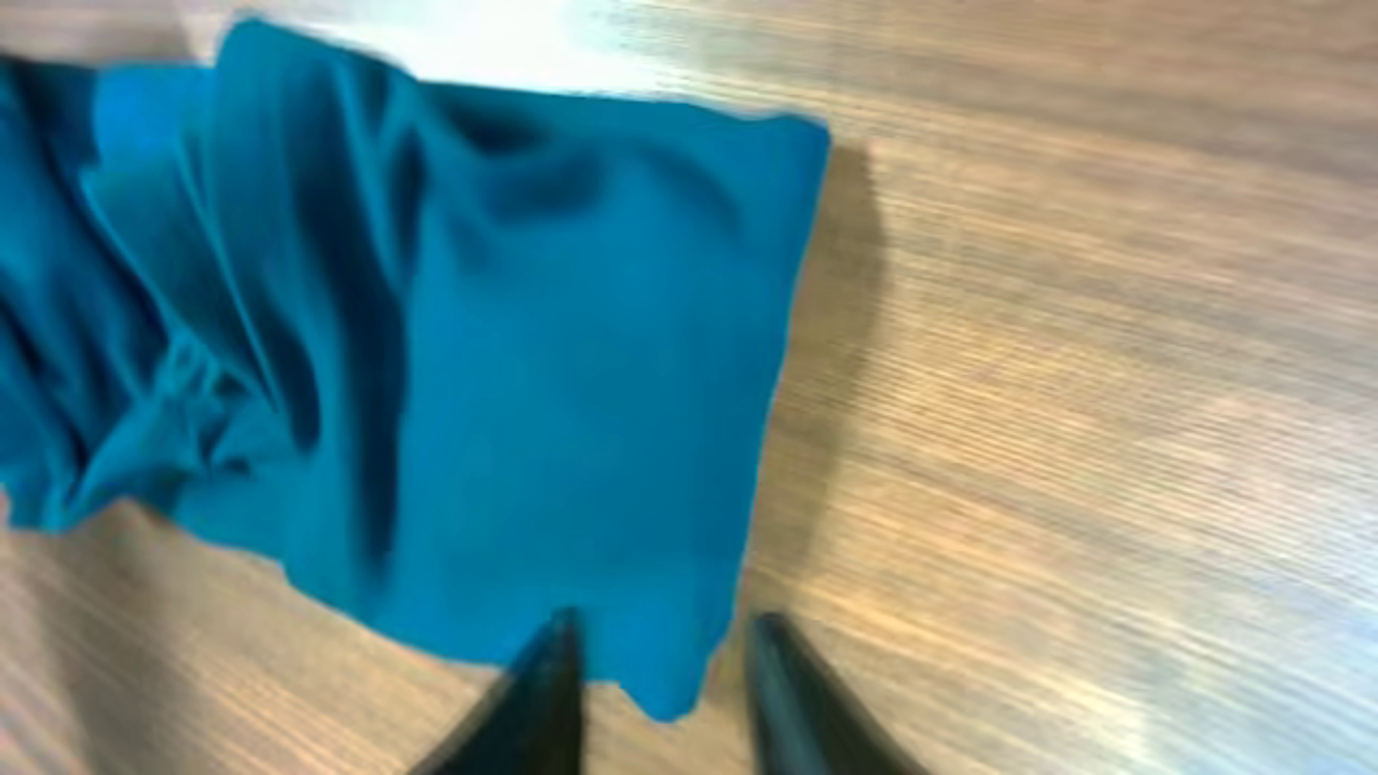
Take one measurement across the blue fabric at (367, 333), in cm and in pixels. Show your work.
Real size ≈ 19.3 cm
Opposite edges: (314, 594), (419, 82)
Apparent size = sqrt((419 - 314)^2 + (594 - 82)^2) = 523 px
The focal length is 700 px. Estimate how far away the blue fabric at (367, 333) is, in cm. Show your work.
Depth = focal length * real size / apparent size = 700 * 19.3 / 523 = 25.8 cm
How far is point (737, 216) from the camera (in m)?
0.199
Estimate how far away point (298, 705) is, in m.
0.301
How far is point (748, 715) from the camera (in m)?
0.225
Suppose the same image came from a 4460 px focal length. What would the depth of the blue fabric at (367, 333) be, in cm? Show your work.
Depth = focal length * real size / apparent size = 4460 * 19.3 / 523 = 164.6 cm
